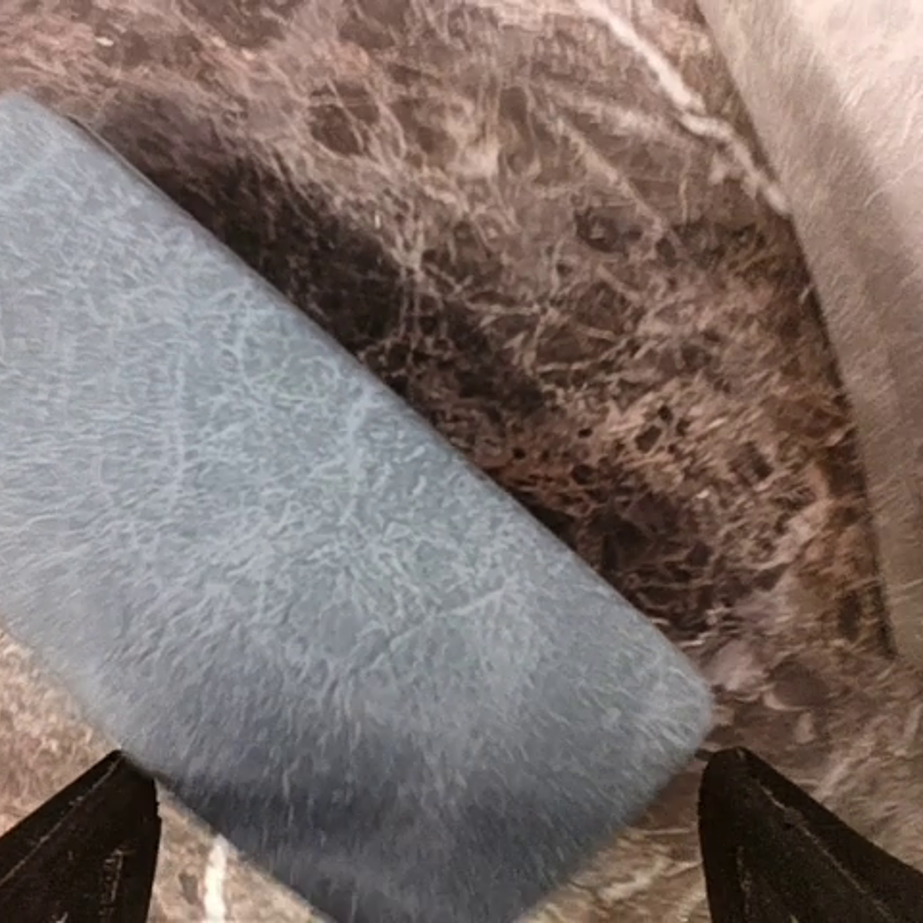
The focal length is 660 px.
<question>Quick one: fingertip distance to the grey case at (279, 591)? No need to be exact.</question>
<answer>0.04 m</answer>
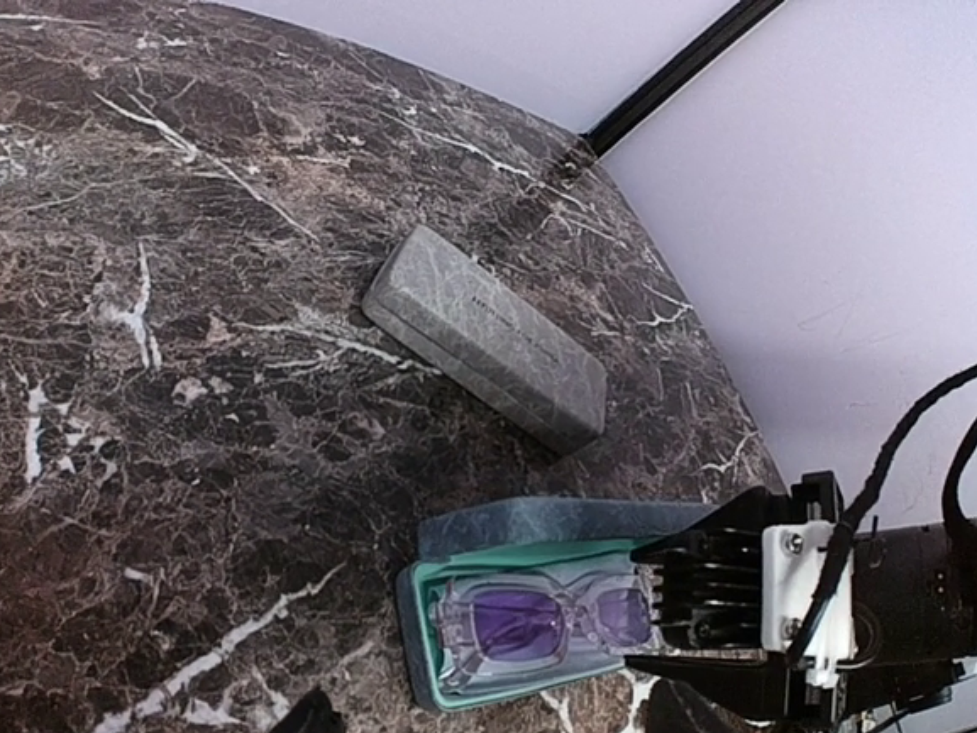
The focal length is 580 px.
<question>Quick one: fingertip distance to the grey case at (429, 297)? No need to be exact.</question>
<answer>0.24 m</answer>
